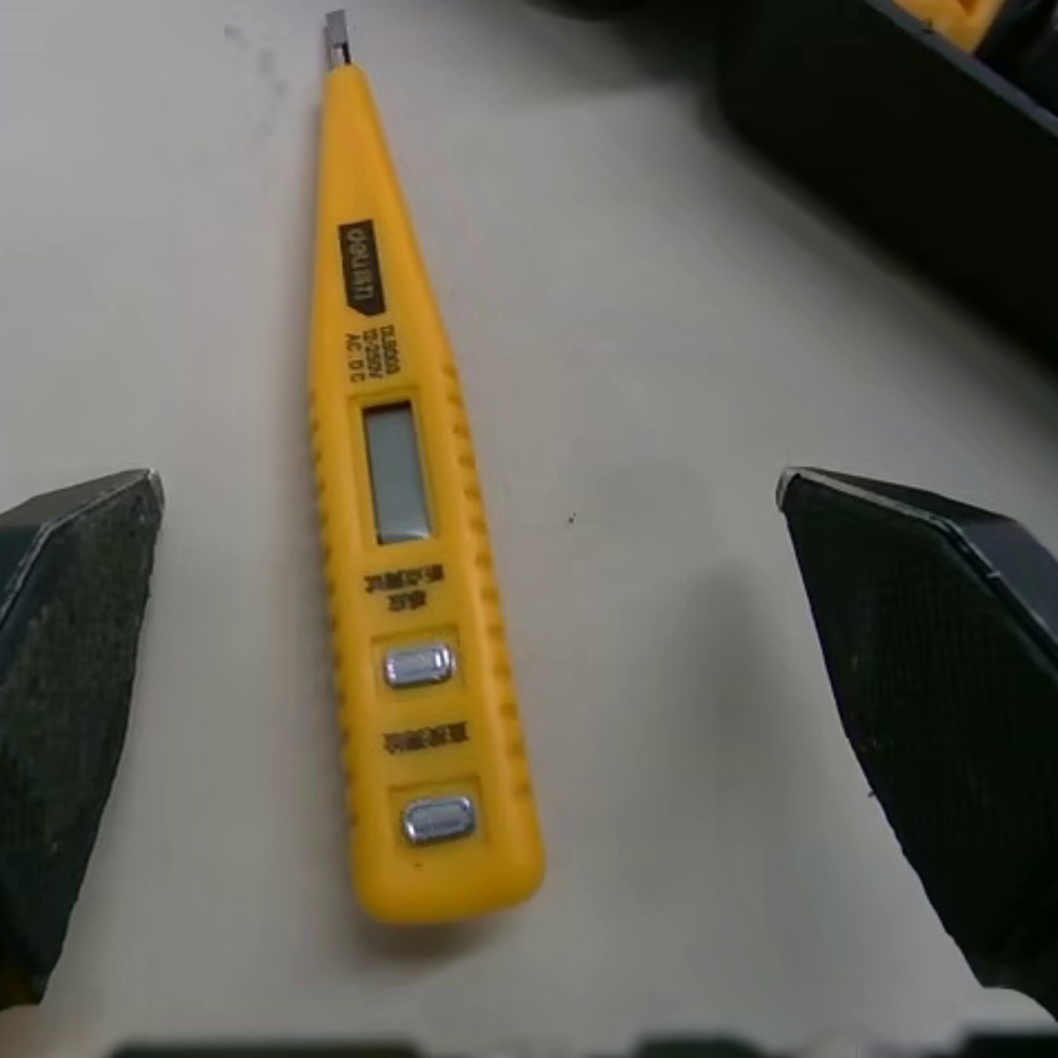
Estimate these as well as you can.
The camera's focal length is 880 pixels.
How much jaw opening does the yellow tester pen at pixel <398, 503> require? Use a full sentence.
Side to side, the width of the yellow tester pen at pixel <398, 503> is about 1.8 centimetres.
What is the depth value of the yellow tester pen at pixel <398, 503>? Use a full sentence.
In this image, the depth of the yellow tester pen at pixel <398, 503> is roughly 9.8 centimetres.
